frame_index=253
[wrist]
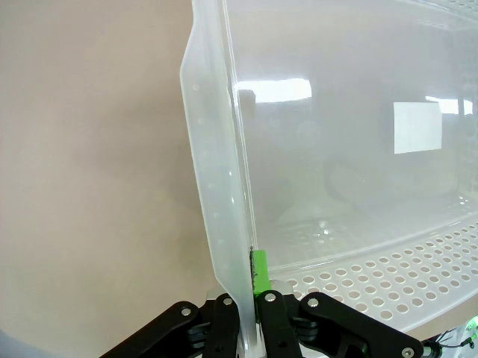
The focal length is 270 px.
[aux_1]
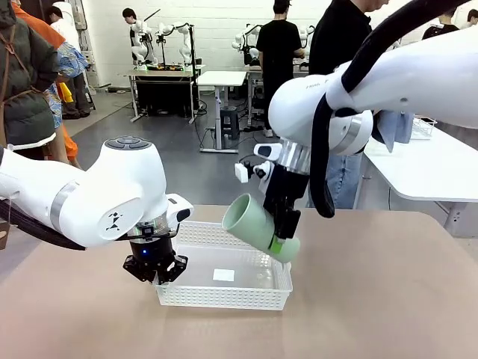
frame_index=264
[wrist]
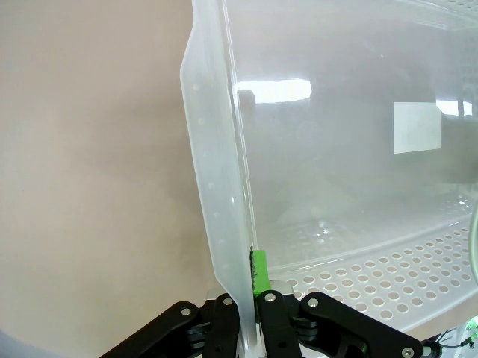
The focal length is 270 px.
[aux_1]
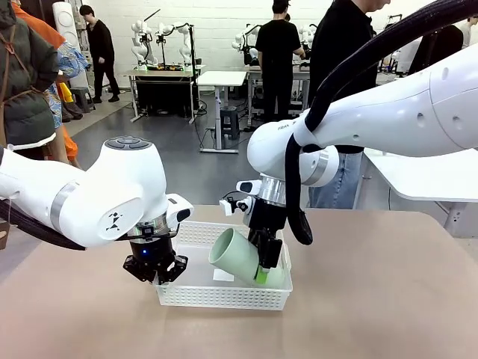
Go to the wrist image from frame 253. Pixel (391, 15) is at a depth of 15 cm.
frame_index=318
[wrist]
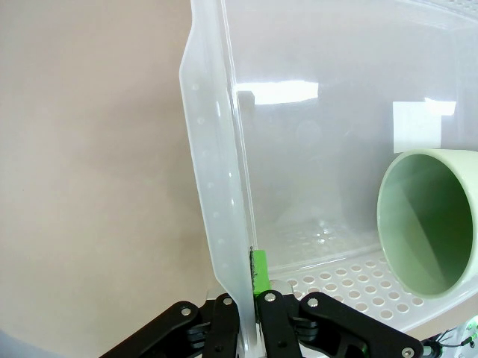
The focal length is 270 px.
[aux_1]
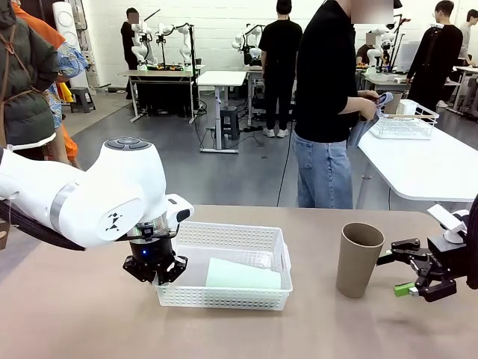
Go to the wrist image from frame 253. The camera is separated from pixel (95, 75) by 16 cm.
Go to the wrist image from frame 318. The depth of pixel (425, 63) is 17 cm.
